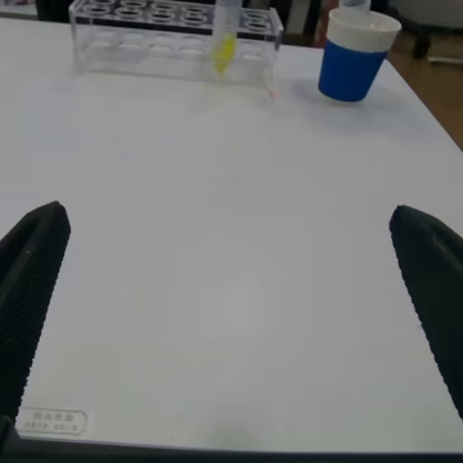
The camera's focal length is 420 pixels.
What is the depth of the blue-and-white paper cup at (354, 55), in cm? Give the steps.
Real size ≈ 6.2 cm
Edges: (324, 51), (382, 60)
Size in pixels = √((382 − 324)² + (60 − 51)²) = 59 px
Distance = focal length × real size ÷ size in pixels = 420 × 6.2 ÷ 59 = 44.1 cm
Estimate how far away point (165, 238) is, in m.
0.310
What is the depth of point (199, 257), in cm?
29.8
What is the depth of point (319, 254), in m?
0.311
